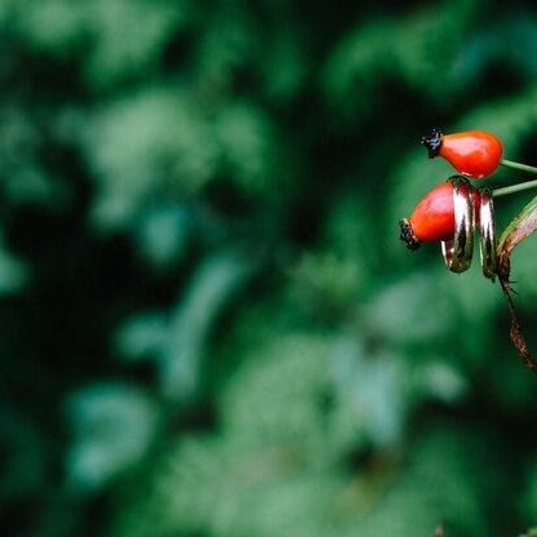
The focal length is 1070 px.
How long is it, the gold wedding ring seen at (x=461, y=226)?
about 2.1 centimetres
I need the length of the red rose hip seen at (x=466, y=151).
about 1.9 centimetres
What's the z-distance of the gold wedding ring seen at (x=461, y=226) from the camera?
about 23.8 centimetres
Quick check: width of the red rose hip seen at (x=466, y=151)?
about 1.0 centimetres
